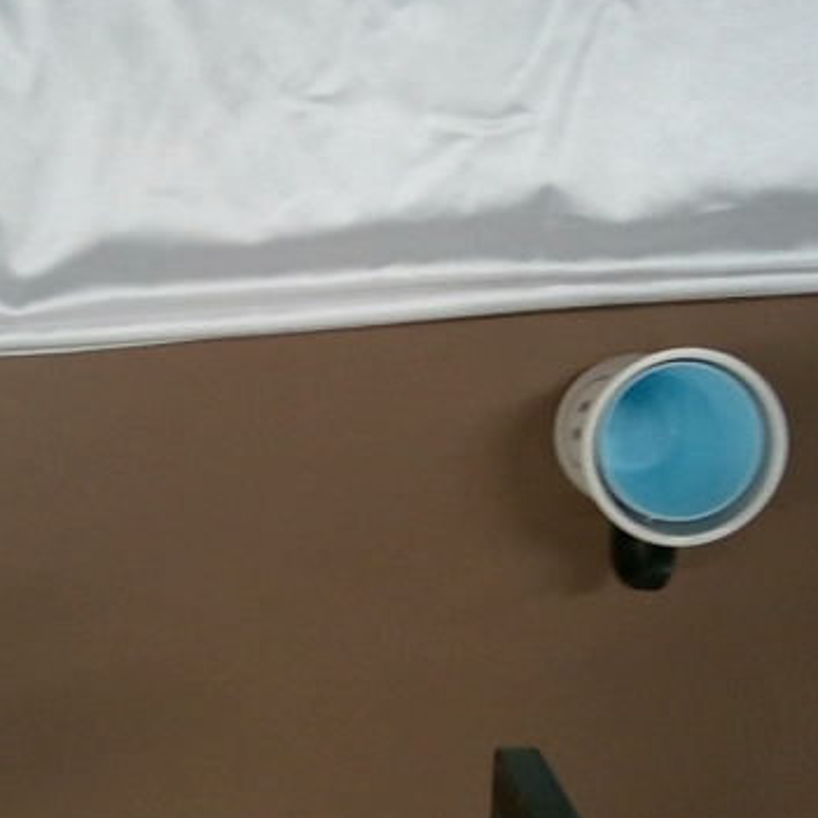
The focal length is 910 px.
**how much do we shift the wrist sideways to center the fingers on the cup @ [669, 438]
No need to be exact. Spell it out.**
right by two hundred twenty-one millimetres

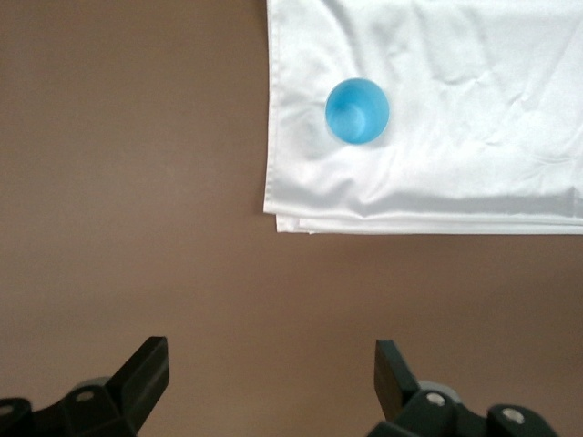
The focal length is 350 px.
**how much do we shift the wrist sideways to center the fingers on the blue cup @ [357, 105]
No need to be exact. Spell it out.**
right by ninety-three millimetres

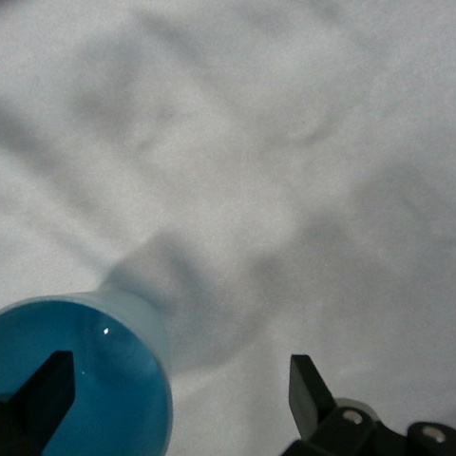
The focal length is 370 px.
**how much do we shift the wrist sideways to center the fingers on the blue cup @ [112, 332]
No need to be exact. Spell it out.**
left by forty-one millimetres

